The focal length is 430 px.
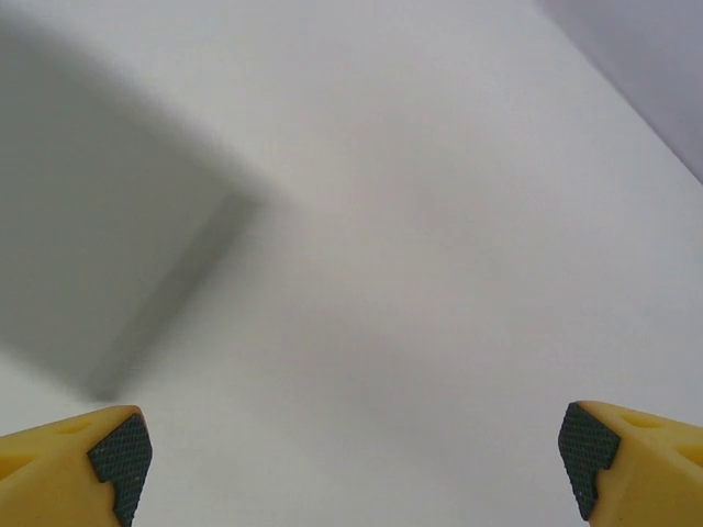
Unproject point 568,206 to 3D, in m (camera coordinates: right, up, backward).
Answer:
(0.166, 0.043, -0.329)

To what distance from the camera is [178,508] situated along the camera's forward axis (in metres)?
0.186

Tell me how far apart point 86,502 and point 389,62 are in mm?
292

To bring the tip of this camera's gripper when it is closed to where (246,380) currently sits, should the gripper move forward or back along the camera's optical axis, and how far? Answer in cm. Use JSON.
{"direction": "forward", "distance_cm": 11.7}

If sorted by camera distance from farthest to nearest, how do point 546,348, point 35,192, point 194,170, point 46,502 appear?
point 546,348, point 194,170, point 35,192, point 46,502

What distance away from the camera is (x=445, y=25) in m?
0.324

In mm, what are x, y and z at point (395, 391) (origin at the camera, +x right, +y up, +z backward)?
(24, -72, -240)

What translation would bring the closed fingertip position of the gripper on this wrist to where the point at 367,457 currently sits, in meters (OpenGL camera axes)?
(0.006, -0.067, -0.131)

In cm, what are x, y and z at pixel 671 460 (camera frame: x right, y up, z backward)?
(4.9, -3.1, -6.6)

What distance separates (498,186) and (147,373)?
25.0 centimetres

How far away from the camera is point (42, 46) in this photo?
0.209 metres

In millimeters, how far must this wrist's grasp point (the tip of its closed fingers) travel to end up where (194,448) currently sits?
134

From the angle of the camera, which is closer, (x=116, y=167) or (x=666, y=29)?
(x=116, y=167)

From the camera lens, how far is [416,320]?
0.256 meters

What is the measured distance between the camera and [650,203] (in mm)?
370

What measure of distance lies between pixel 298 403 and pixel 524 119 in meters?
0.271

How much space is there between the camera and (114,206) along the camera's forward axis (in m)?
0.205

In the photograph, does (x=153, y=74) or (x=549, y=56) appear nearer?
(x=153, y=74)

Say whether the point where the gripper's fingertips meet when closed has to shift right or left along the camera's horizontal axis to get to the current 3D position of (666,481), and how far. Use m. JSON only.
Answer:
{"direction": "right", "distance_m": 0.047}

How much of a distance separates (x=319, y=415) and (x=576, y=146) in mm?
295

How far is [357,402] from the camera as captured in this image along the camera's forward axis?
0.230 metres

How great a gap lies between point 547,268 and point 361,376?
0.162 metres

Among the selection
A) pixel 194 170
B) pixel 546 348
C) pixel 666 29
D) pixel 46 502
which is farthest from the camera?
pixel 666 29

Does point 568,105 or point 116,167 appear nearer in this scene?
point 116,167

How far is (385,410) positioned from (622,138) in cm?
32.5

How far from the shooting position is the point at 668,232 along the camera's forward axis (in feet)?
1.211

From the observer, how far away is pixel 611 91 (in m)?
0.389
